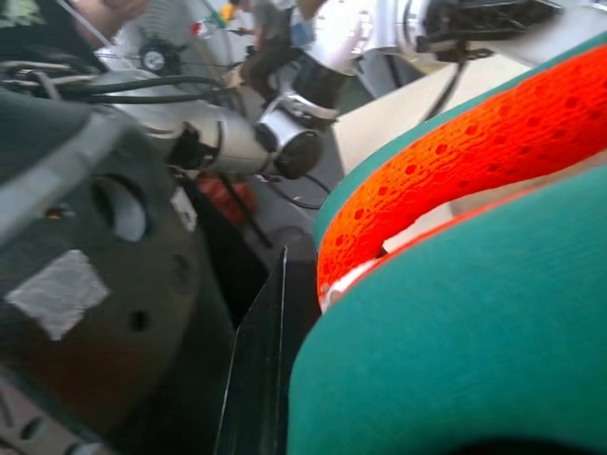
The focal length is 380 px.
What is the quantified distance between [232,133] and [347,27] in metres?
0.145

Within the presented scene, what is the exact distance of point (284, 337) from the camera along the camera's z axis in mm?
69

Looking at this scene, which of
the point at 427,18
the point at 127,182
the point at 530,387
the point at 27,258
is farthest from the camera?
the point at 427,18

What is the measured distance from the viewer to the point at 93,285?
0.542ft

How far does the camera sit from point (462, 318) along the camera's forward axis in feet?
0.170

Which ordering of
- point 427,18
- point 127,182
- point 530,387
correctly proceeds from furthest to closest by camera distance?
1. point 427,18
2. point 127,182
3. point 530,387

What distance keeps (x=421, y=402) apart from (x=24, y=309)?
0.149m

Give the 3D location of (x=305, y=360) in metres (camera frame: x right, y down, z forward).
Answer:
(0.001, 0.022, 0.062)

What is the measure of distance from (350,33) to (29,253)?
312 millimetres

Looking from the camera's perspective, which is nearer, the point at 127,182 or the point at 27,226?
the point at 27,226

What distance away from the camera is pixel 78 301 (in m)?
0.157

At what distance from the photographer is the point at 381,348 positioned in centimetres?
5.5

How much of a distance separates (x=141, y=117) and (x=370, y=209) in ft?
0.854

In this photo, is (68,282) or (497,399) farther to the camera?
(68,282)

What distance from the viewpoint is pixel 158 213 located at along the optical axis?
0.723 feet

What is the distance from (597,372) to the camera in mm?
46

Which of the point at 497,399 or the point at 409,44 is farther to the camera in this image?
the point at 409,44

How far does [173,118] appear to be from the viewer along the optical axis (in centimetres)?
30.6

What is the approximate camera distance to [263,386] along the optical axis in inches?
2.54

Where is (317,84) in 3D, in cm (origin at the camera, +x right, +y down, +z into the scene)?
(1.9, -14.5, 37.9)

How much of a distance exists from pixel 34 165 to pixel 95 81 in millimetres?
130

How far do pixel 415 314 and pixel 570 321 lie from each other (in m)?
0.019

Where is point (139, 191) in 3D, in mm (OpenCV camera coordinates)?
(-90, -20, 211)
